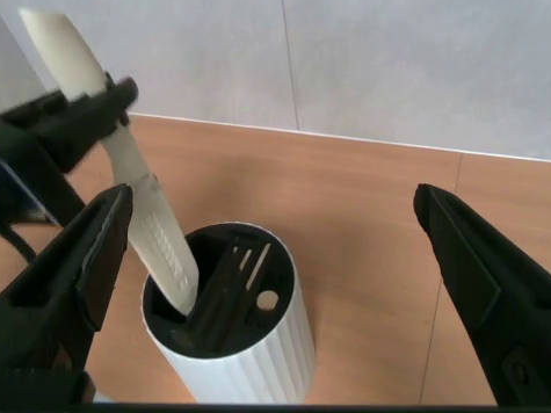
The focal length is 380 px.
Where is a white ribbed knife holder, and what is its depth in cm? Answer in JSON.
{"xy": [238, 348], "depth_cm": 30.5}
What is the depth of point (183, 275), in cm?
33.7
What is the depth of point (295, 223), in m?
0.65
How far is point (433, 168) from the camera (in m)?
0.67
